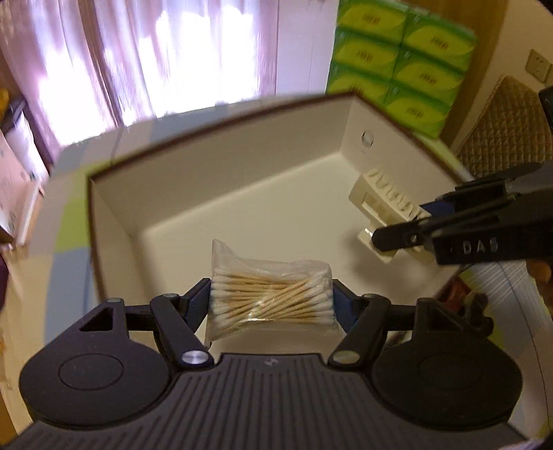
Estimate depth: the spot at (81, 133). About 1126 mm.
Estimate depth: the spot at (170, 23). About 888 mm.
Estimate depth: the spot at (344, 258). About 288 mm.
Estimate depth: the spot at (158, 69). About 1072 mm.
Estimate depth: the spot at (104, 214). About 212 mm.
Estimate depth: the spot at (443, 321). About 76 mm.
